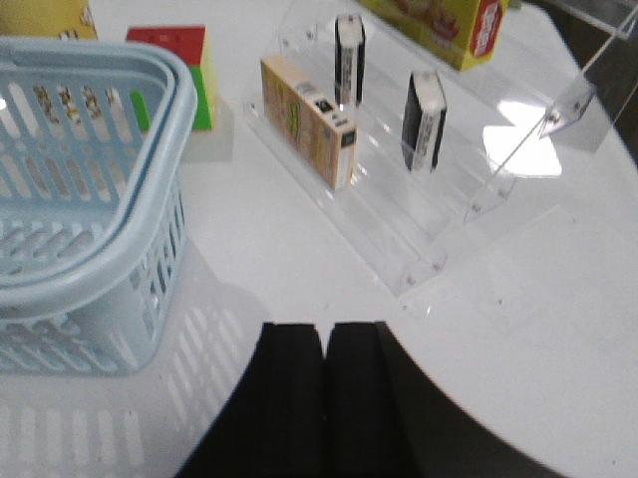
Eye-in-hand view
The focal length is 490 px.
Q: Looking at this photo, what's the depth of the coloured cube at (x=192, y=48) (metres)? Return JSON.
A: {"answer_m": 0.543}
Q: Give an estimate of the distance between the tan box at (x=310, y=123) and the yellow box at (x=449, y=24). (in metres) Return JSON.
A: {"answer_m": 0.160}
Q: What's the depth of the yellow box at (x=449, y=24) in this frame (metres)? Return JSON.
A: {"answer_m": 0.418}
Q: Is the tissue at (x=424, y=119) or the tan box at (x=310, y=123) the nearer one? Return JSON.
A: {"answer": "tissue"}
